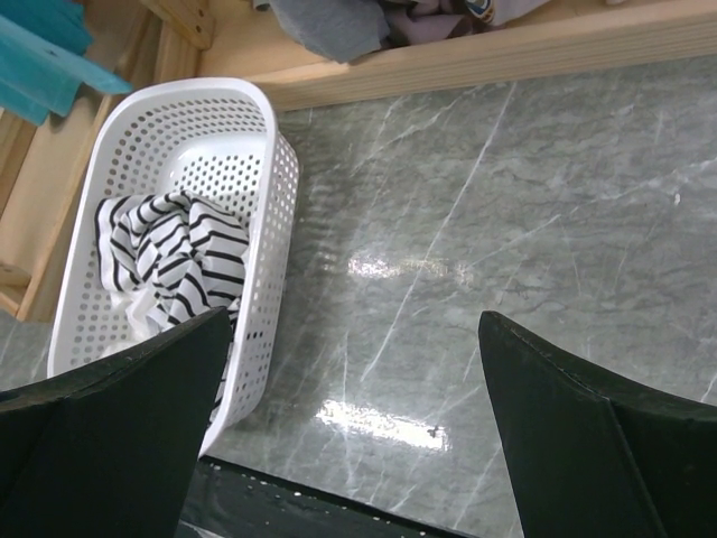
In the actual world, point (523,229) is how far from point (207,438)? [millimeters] About 314mm apart.
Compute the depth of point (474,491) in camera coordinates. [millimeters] The camera is 354mm from point (474,491).
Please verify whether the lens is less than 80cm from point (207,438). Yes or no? Yes
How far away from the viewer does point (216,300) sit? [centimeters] Maybe 38.6cm.
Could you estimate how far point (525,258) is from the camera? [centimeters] Roughly 36.8cm from the viewpoint.
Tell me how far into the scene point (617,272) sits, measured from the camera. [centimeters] About 34.0cm from the camera.
